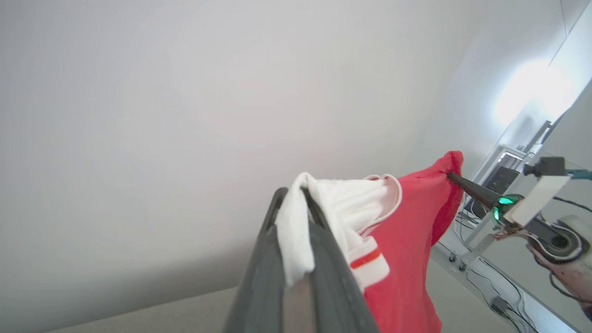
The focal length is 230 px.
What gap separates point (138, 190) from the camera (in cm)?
35.0

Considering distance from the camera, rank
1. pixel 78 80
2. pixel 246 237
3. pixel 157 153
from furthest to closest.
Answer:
pixel 246 237
pixel 157 153
pixel 78 80

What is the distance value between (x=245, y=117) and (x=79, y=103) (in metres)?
0.200

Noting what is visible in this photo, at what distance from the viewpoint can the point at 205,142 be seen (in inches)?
13.90

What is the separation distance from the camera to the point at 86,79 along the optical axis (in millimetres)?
247

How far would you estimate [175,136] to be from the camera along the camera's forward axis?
32.8 centimetres

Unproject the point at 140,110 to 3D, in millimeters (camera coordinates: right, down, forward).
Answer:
(-197, -63, 290)

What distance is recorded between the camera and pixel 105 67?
24.8 cm

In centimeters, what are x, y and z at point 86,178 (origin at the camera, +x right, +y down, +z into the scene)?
(-28.8, 2.6, 30.7)

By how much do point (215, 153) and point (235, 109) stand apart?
0.081m

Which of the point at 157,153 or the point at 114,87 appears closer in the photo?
the point at 114,87

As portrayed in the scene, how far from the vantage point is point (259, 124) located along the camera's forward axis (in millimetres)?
376

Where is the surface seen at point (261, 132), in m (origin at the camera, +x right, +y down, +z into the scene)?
(-0.057, -0.046, 0.386)

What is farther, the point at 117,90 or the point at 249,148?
the point at 249,148

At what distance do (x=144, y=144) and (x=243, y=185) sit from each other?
177 mm

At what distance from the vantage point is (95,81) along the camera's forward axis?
252 mm

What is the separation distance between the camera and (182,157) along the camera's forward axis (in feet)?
1.156

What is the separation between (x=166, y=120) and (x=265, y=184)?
0.214m

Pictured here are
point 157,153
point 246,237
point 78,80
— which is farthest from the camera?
point 246,237

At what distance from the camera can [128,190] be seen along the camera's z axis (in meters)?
0.343

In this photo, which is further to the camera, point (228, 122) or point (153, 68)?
point (228, 122)

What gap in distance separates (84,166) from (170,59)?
18.8 centimetres

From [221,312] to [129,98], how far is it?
0.313 m
